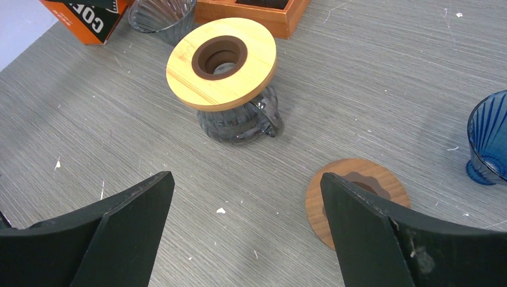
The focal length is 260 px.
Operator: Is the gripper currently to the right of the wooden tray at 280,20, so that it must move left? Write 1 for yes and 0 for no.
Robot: 0
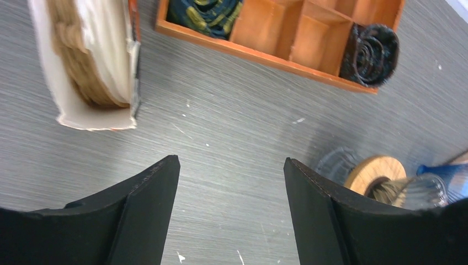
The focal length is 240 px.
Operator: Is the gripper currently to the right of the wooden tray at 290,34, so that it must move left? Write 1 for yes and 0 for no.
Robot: 0
